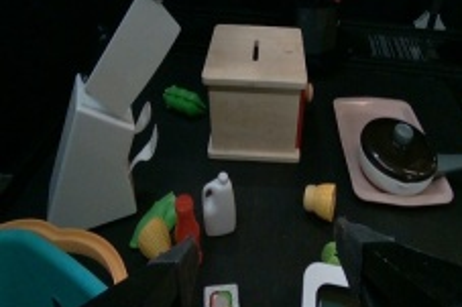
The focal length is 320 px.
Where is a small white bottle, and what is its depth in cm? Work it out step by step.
Position in the image: (220, 214)
Edges: (202, 203), (235, 203)
Apparent size = 235 − 202 = 33 px
Physical size ≈ 3.9 cm
Depth = focal length × physical size ÷ apparent size = 320 × 3.9 ÷ 33 = 37.8 cm
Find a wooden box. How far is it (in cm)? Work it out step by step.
Position in the image: (255, 78)
Edges: (207, 91), (299, 95)
Apparent size = √((299 − 207)² + (95 − 91)²) = 92 px
Physical size ≈ 12.8 cm
Depth = focal length × physical size ÷ apparent size = 320 × 12.8 ÷ 92 = 44.5 cm
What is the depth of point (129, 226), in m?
0.415
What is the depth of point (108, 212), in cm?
40.6
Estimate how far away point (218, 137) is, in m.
0.490
